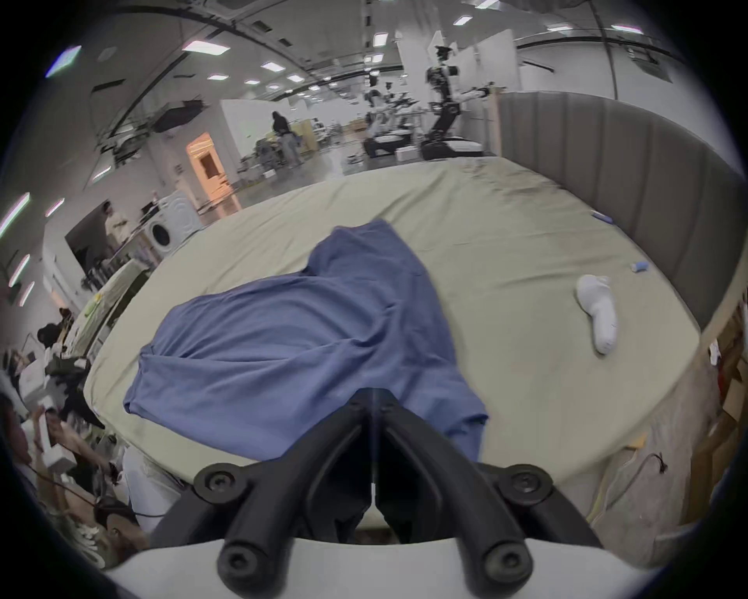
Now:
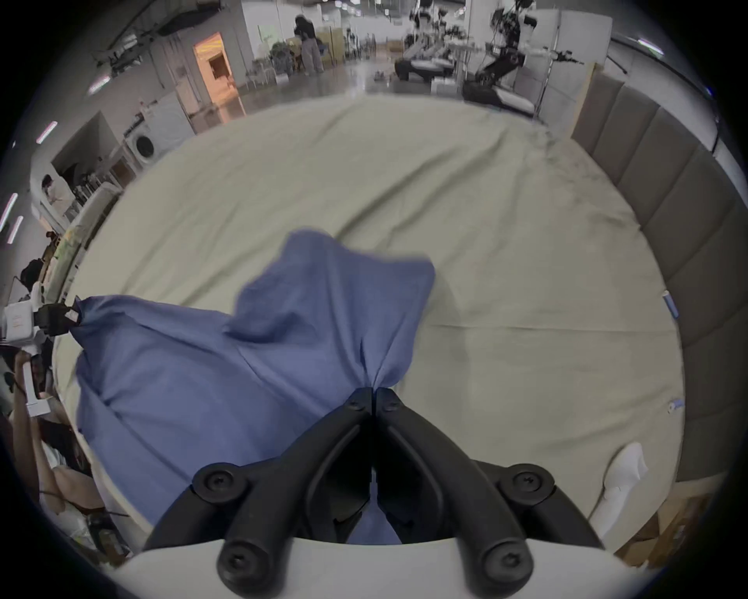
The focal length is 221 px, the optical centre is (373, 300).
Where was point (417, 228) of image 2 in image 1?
[396, 225]
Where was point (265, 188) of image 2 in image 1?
[308, 229]
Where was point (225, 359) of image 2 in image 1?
[311, 281]
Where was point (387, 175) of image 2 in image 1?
[376, 210]
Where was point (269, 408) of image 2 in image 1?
[340, 288]
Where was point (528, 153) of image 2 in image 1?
[460, 178]
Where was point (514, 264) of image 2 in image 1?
[450, 225]
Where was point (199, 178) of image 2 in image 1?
[250, 234]
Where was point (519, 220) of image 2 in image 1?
[451, 209]
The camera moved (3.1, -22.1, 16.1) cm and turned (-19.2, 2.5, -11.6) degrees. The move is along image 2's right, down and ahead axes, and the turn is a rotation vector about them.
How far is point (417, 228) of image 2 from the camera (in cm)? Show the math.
Match in image 1: (396, 225)
Lens distortion: small
Corrected for the turn = (396, 225) rotated by (19.2, -2.5, 11.6) degrees = (416, 136)
Disparity in y = 136 - 228 = -92 px
Pixels from centre = 136 - 300 = -164 px
Depth = (focal length × move down - pixels from centre × move ahead) / disparity = (221 × (-22.1) - (-164) × 16.1) / (-92) = (-4884.1 - (-2640.4)) / (-92) = -2243.7 / (-92) = 24.4 cm
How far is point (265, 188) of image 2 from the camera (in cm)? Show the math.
Match in image 1: (308, 229)
Lens distortion: too large to triangulate
Depth by eye ≈ 29.3 cm
